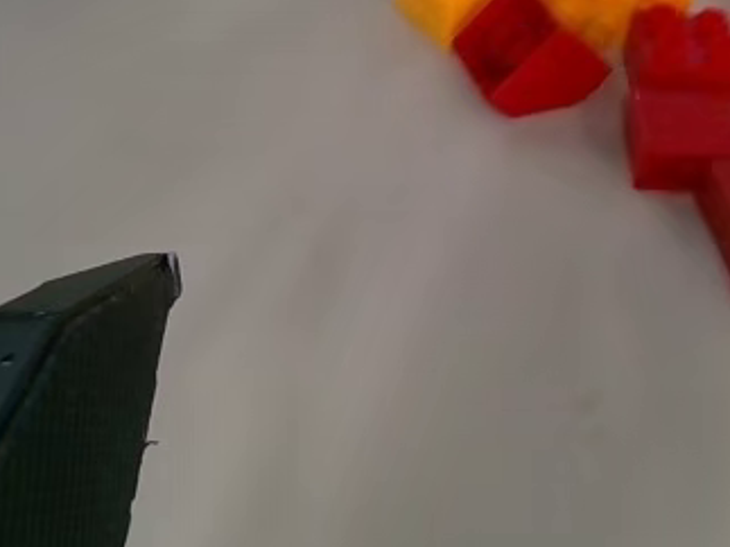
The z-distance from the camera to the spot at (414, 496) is 0.19 metres.
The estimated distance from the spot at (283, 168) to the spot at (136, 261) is 0.16 metres.
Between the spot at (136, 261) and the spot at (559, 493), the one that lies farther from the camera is the spot at (559, 493).
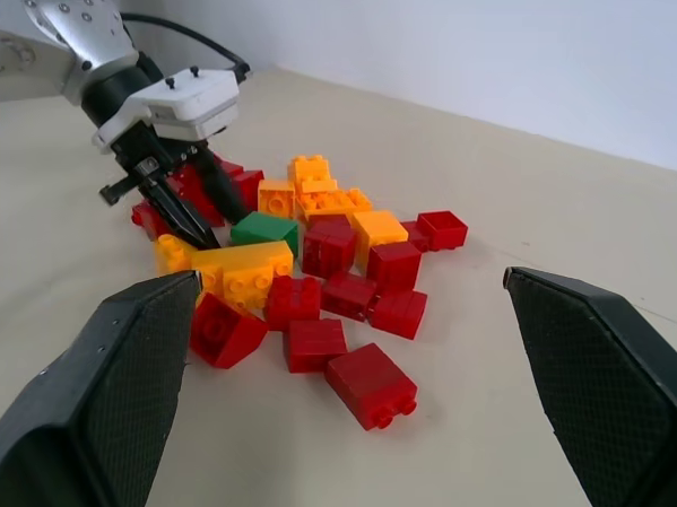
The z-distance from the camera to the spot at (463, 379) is 0.25 metres.
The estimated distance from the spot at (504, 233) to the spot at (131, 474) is 0.38 metres.
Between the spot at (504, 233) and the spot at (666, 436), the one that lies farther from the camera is the spot at (504, 233).
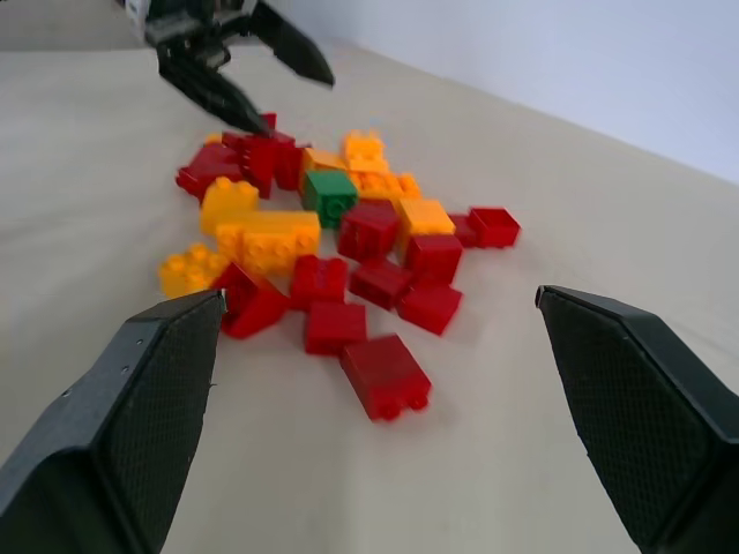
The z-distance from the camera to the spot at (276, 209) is 0.35 metres.
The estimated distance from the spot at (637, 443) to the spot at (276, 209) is 0.32 metres.
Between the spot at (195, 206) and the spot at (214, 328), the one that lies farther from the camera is the spot at (195, 206).
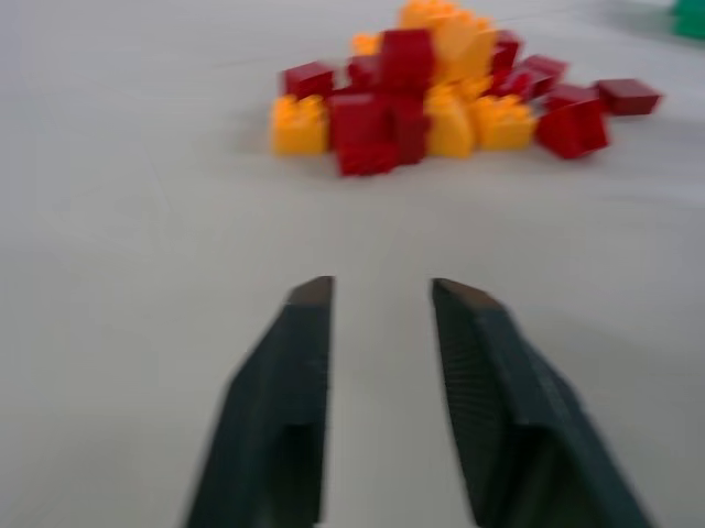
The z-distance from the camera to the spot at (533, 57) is 0.32 metres.
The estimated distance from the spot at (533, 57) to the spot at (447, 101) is 0.13 metres.
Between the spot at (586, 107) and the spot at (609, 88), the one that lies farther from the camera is the spot at (609, 88).
